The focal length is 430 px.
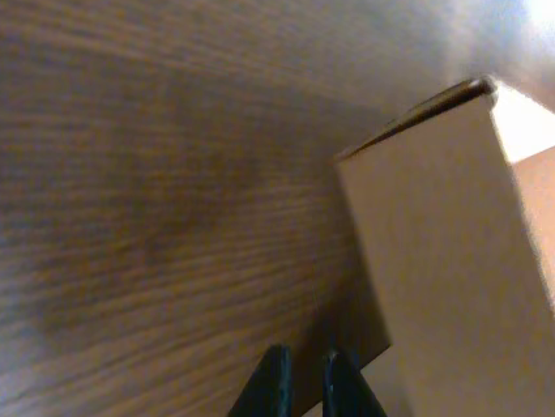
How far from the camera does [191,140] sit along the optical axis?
12.3 centimetres

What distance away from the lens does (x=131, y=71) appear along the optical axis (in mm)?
107

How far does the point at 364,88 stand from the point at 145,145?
0.108 metres

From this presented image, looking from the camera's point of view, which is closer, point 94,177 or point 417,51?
point 94,177

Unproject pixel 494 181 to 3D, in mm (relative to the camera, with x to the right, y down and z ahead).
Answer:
(47, -6, 87)

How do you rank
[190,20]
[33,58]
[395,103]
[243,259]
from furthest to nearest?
[395,103]
[243,259]
[190,20]
[33,58]

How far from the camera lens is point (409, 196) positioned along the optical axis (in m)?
0.099

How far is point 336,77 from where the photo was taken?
6.62 inches

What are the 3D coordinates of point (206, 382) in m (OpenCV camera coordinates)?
(-0.023, 0.058, 0.144)

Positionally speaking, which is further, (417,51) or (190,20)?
(417,51)

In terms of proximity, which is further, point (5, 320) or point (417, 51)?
point (417, 51)

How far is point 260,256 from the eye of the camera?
6.01 inches

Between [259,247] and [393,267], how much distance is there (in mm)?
58

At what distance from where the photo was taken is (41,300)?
0.100m

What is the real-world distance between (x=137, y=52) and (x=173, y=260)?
0.056 meters

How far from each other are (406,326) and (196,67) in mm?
90

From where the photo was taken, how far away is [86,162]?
0.103 metres

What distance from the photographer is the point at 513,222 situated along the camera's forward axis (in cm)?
8.7

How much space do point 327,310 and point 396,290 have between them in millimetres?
90

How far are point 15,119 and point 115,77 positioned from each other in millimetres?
24

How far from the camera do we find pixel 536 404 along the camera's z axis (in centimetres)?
8.8

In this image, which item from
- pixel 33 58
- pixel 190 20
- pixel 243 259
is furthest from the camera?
pixel 243 259

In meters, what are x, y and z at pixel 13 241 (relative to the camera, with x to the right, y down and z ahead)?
(-0.056, 0.007, 0.094)
